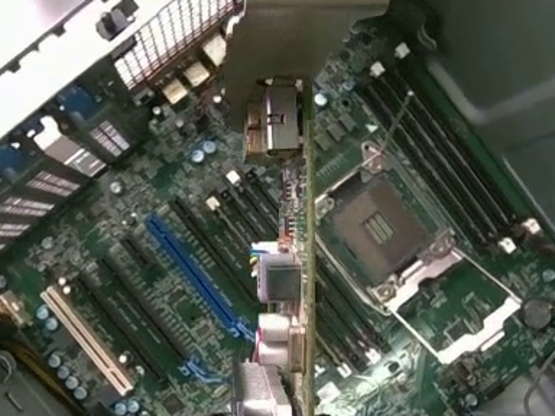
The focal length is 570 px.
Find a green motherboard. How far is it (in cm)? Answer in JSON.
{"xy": [143, 252], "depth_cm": 37.5}
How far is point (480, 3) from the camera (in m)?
0.291
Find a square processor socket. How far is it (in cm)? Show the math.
Location: (372, 223)
Edges: (344, 183), (405, 265)
Apparent size = sqrt((405 - 344)**2 + (265 - 183)**2) = 102 px
Real size ~ 6.9 cm
Depth = focal length * real size / apparent size = 570 * 6.9 / 102 = 38.6 cm
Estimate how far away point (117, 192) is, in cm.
37.8
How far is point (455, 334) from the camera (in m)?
0.390
